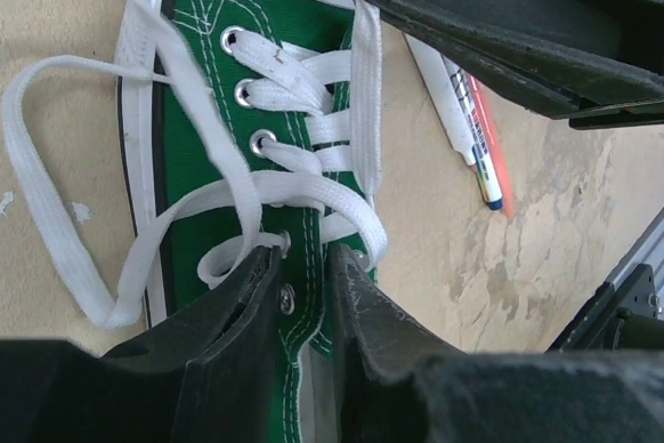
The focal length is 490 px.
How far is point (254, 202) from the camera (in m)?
0.15
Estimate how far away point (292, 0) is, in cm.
16.1
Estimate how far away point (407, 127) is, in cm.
26.4
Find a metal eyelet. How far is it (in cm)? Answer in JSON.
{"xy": [264, 135], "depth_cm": 15.5}
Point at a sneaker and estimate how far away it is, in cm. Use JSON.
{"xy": [247, 57], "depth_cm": 15.1}
